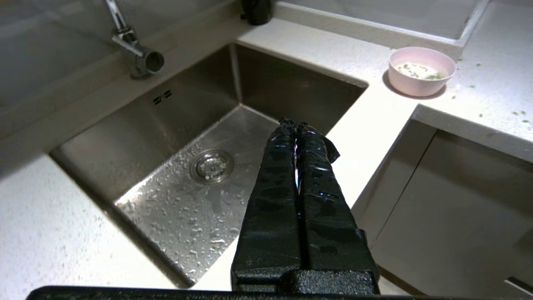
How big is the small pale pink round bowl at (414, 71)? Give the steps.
Real size ≈ 12.0 cm
Opposite edges: (388, 69), (453, 74)
Size in the image = √((453 − 388)² + (74 − 69)²) = 65 px
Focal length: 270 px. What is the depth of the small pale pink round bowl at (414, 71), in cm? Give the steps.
Depth = focal length × real size / size in the image = 270 × 12.0 / 65 = 49.8 cm
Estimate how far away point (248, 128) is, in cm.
78.0
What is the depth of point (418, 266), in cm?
90.3
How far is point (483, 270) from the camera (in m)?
0.729
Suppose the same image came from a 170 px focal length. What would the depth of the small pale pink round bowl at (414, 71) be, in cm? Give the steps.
Depth = focal length × real size / size in the image = 170 × 12.0 / 65 = 31.4 cm
